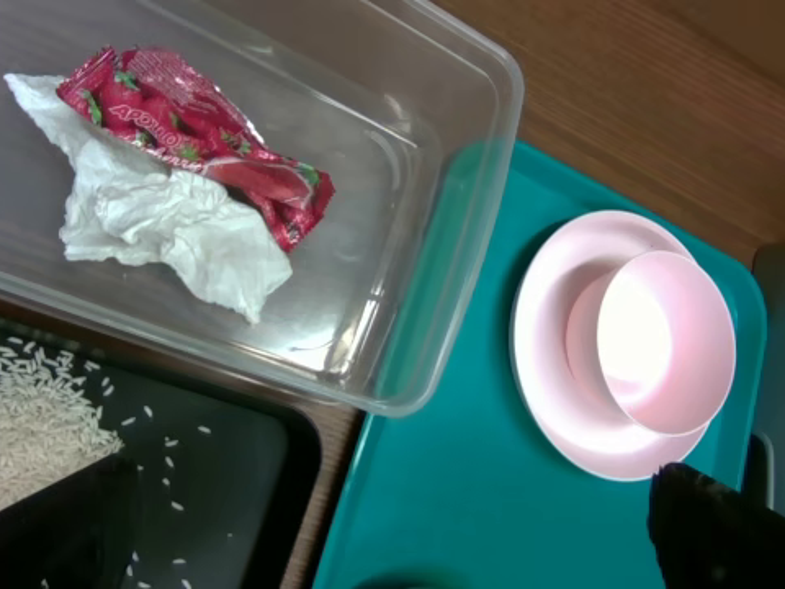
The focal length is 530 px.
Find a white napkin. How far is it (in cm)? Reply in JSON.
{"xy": [152, 213], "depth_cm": 25.6}
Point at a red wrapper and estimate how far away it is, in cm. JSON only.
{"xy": [133, 90], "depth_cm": 24.9}
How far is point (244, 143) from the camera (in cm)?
27.1
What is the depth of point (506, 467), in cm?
35.0
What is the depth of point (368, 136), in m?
0.337
